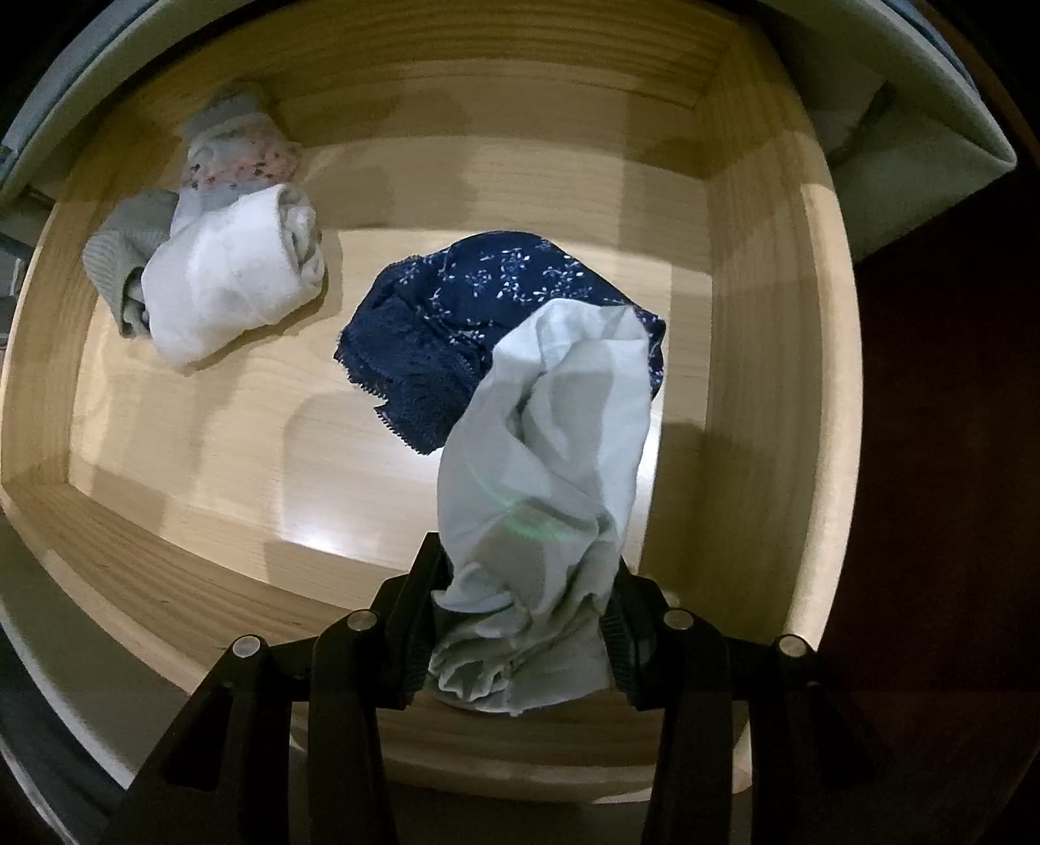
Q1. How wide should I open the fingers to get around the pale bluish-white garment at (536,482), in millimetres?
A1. 42mm

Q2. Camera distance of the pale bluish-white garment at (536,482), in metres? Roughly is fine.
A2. 0.08m

